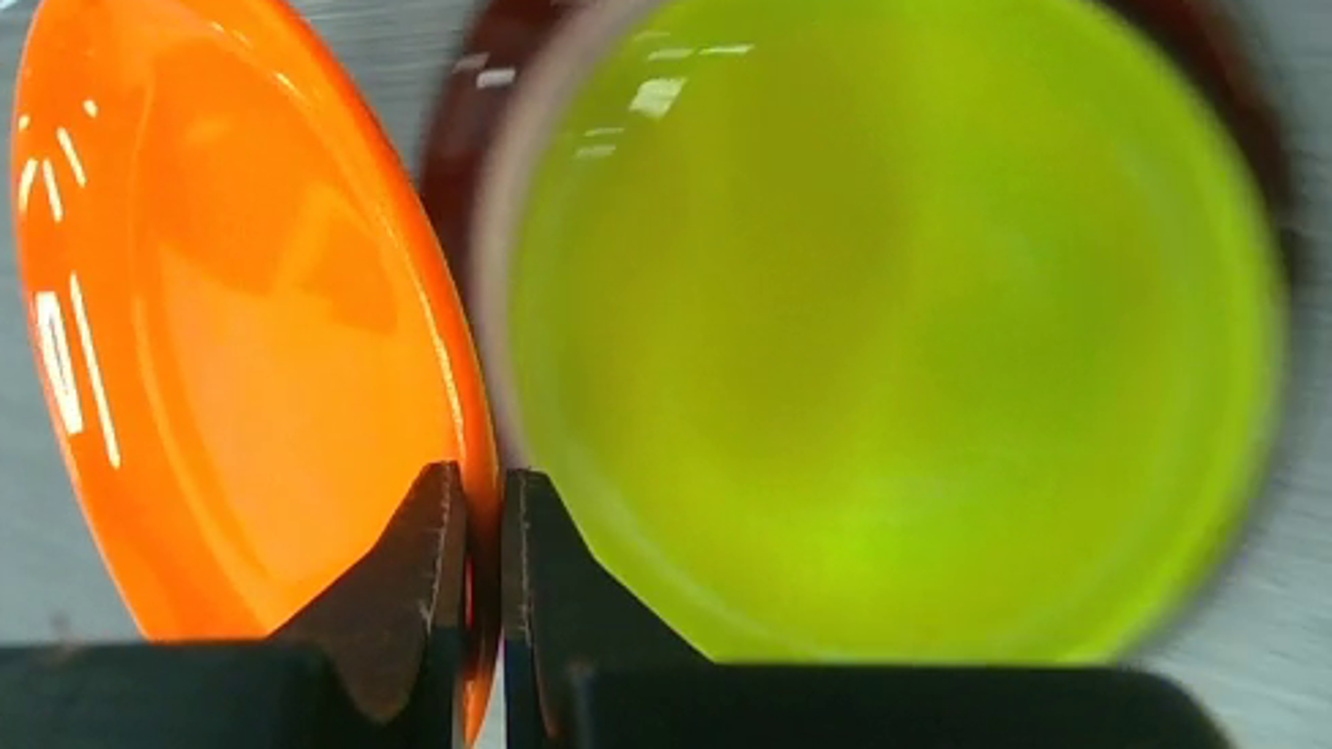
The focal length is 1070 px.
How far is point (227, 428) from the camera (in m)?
0.209
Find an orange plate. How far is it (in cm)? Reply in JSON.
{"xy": [254, 355], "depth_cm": 19.7}
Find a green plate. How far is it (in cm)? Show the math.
Position in the image: (897, 300)
Edge pixels: (509, 294), (1285, 304)
Size in the image = sqrt((1285 - 509)**2 + (304 - 294)**2) = 776 px
True size ~ 15.0 cm
Depth = focal length * true size / size in the image = 1070 * 15.0 / 776 = 20.7 cm
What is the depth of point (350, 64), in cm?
32.6
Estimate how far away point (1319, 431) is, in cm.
18.5
